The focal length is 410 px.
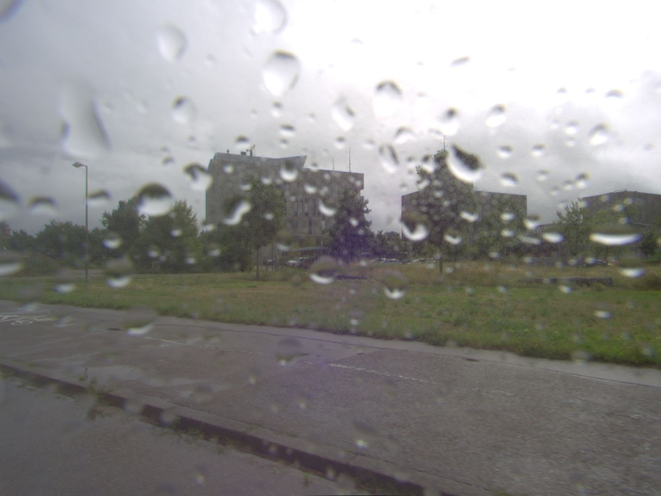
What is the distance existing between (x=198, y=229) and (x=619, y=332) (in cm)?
4918

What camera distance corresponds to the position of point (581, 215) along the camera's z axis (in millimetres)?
35472

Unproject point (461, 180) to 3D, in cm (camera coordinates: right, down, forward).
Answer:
(682, -337, 2072)

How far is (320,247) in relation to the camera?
5849cm

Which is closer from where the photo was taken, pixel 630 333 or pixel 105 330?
pixel 630 333

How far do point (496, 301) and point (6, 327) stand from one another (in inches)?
505

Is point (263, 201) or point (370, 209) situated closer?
point (263, 201)

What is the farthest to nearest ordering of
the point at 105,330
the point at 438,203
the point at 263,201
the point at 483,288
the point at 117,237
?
1. the point at 117,237
2. the point at 263,201
3. the point at 438,203
4. the point at 483,288
5. the point at 105,330

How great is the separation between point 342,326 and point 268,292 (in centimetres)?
904

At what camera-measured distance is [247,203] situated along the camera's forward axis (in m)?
27.5

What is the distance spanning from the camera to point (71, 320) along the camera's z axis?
952 centimetres

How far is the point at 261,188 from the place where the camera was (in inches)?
1100

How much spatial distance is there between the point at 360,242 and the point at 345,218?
9.34 feet

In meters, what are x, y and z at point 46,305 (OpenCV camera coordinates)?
(-8.17, 1.59, 12.21)

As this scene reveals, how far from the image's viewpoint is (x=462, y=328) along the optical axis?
7575 mm

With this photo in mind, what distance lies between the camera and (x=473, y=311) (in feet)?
32.1

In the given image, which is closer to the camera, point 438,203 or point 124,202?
point 438,203

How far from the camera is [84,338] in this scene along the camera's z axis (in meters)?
7.45

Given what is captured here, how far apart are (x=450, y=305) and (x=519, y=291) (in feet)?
22.6

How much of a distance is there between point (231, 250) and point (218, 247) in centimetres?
200

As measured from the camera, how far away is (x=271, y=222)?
92.0 feet

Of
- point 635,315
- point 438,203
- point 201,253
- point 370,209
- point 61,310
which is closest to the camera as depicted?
point 635,315

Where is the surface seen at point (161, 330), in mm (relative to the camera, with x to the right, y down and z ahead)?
(-3265, 1545, 8085)
